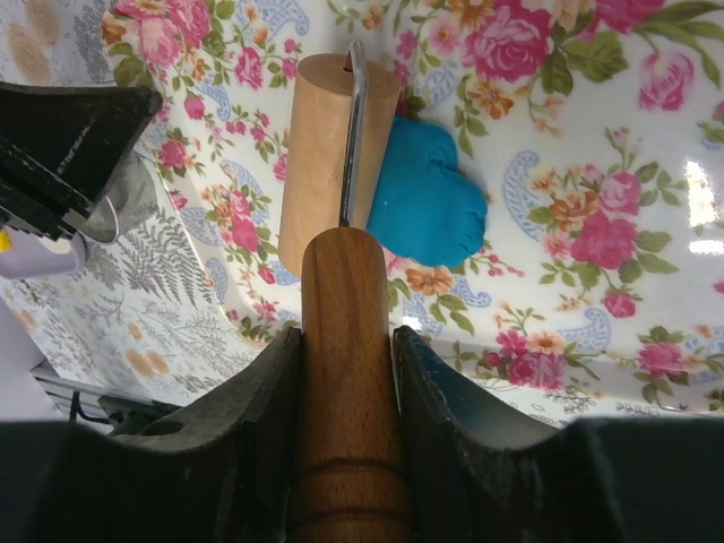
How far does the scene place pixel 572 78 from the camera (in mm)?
175

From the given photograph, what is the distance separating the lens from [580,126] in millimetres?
182

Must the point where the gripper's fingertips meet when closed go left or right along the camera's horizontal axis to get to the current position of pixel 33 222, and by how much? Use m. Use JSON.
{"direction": "left", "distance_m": 0.144}

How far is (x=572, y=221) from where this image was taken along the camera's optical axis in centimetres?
20.2

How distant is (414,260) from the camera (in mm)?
239

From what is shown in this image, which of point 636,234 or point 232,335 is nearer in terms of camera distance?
point 636,234

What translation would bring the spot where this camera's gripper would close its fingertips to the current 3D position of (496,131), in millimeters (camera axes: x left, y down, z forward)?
(-57, -76, 48)

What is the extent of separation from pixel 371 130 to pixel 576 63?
75 mm

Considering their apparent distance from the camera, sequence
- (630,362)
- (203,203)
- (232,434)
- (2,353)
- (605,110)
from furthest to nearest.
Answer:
(2,353), (203,203), (630,362), (605,110), (232,434)

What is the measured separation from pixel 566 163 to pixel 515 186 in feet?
0.072

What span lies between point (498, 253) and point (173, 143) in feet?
0.669

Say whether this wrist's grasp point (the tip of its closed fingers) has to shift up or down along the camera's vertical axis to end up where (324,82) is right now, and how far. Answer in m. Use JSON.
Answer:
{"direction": "up", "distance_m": 0.087}

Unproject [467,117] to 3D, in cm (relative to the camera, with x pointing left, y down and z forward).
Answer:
(-4.3, -6.3, 20.0)

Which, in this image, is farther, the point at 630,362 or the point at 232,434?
the point at 630,362

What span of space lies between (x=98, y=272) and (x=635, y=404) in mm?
433

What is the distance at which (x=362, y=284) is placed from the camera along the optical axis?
135 mm

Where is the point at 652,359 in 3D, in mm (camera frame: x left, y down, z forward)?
(-129, 39, 219)

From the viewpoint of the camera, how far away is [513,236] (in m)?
0.219

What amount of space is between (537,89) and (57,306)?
553 millimetres

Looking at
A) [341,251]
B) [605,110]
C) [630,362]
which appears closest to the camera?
[341,251]

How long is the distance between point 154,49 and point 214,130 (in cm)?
5.3

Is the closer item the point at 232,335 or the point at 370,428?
the point at 370,428

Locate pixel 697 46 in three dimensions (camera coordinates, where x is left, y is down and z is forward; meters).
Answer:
(-0.105, -0.070, 0.154)

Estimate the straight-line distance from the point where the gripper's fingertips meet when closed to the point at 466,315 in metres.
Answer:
0.121

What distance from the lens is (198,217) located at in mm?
324

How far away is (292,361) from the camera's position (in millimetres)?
113

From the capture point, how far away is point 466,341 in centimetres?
26.4
